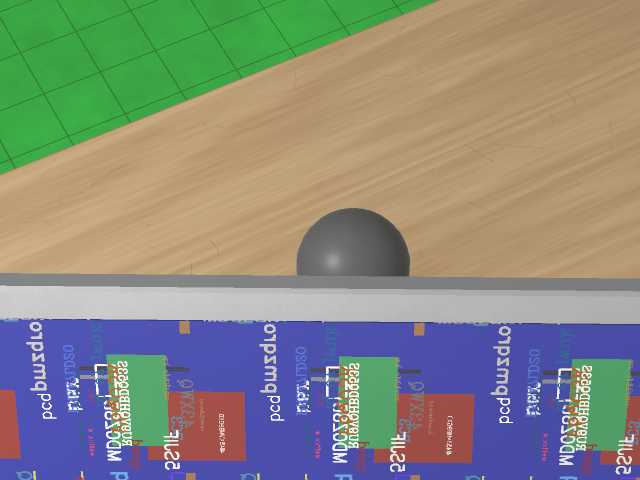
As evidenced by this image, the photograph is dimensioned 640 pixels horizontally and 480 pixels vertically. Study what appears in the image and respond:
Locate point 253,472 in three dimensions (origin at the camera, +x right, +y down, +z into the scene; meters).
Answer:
(-0.017, 0.061, 0.540)

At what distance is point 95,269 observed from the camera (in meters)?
0.75

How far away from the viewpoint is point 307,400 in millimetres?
528

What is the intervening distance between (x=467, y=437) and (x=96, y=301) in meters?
0.10

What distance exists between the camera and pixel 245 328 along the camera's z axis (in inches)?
20.35

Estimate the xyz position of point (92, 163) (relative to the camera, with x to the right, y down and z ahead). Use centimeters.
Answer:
(-8.5, -2.9, 77.4)

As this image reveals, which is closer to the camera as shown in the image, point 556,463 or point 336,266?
point 556,463

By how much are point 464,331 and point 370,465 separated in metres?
0.05

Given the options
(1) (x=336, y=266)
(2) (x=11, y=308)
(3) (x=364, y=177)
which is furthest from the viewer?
(3) (x=364, y=177)

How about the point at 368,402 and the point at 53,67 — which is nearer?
the point at 368,402

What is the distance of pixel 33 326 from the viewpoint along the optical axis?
51.8 cm

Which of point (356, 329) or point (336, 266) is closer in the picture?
point (356, 329)

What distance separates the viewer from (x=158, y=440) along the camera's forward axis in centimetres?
53.5

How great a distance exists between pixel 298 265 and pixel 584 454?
203 millimetres

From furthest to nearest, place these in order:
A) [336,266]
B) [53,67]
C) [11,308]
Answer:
1. [53,67]
2. [336,266]
3. [11,308]

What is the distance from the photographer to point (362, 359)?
20.51 inches

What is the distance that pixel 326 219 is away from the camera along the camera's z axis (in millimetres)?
714

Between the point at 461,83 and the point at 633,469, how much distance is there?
11.28 inches

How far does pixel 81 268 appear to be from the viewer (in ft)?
2.45

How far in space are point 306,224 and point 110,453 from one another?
0.23 metres

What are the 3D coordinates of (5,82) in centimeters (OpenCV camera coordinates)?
(-29.1, -14.6, 191.3)

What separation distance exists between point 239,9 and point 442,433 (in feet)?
4.79

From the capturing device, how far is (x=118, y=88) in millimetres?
1907
